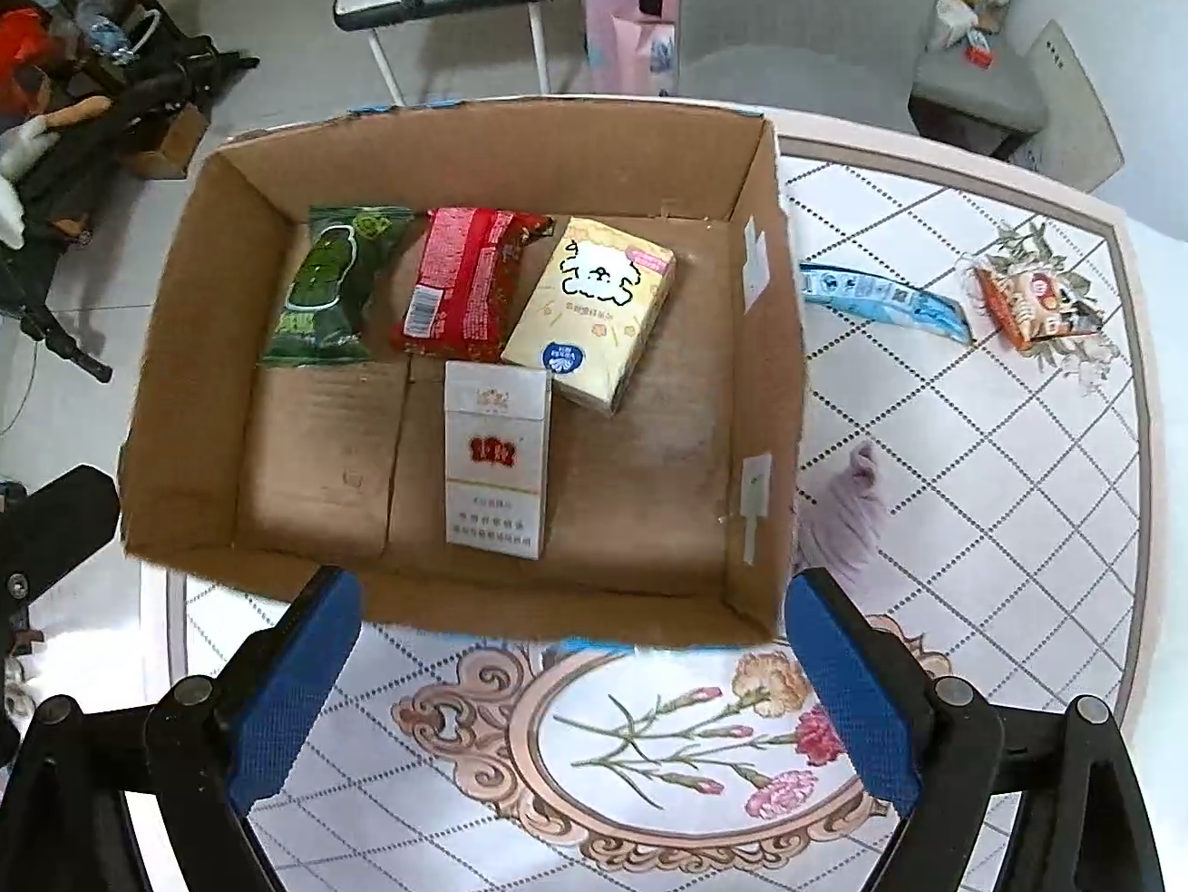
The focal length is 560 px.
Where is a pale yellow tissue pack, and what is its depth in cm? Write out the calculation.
Location: (589, 308)
Edges: (536, 285), (648, 337)
Apparent size = √((648 − 536)² + (337 − 285)²) = 123 px
Real size ≈ 6.6 cm
Distance from the camera = focal length × real size / apparent size = 560 × 6.6 / 123 = 30.0 cm
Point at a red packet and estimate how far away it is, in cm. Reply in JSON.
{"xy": [467, 282], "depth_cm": 31.7}
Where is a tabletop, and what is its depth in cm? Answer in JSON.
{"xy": [983, 490], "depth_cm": 30.4}
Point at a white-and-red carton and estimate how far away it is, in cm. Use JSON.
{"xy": [496, 458], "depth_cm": 29.4}
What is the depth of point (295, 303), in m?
0.30
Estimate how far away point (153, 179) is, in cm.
127.7
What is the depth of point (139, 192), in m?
1.28
